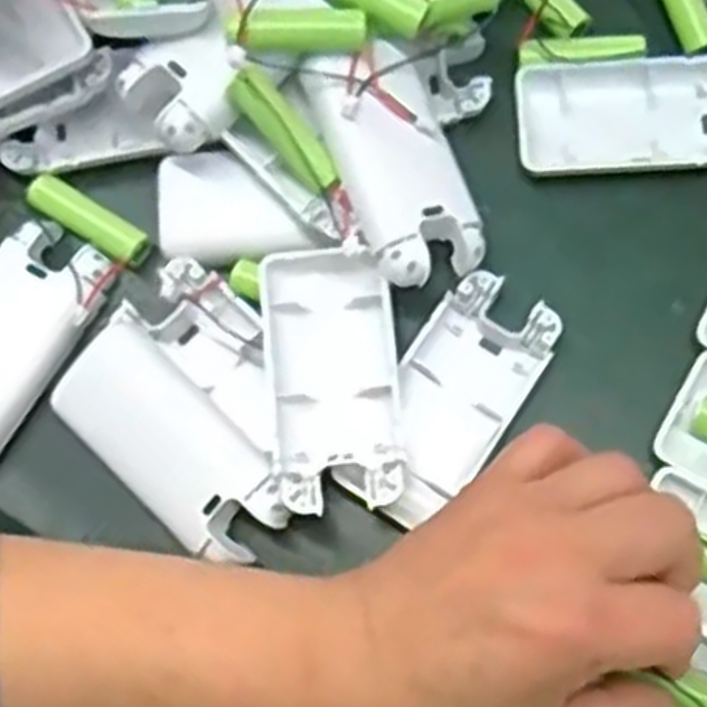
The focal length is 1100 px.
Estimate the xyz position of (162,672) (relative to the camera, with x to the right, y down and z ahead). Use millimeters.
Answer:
(-55, 93, 321)

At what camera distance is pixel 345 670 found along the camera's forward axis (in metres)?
0.322

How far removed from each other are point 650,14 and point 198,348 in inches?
8.76

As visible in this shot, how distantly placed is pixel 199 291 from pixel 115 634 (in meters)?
0.141

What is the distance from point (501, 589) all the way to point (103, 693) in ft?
0.390

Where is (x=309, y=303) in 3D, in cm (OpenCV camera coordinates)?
(-1.5, -1.8, 40.1)

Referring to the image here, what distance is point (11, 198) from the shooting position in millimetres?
442

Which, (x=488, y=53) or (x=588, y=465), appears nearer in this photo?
(x=588, y=465)

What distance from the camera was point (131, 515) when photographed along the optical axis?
41.2 centimetres

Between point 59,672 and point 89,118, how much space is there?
22.9cm

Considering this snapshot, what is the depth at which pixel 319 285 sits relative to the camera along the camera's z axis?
401 mm

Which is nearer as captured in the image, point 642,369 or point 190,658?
point 190,658

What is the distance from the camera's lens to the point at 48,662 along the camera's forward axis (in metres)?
0.321

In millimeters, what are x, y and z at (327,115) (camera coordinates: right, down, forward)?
(-9, -85, 398)

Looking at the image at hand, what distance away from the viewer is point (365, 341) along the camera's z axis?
1.290 ft

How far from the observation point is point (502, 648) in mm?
309

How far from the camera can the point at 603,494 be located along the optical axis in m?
0.330

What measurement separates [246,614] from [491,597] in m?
0.075

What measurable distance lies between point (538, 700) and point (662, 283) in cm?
17.3

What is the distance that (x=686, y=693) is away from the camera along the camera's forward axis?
352mm

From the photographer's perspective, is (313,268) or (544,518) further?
(313,268)
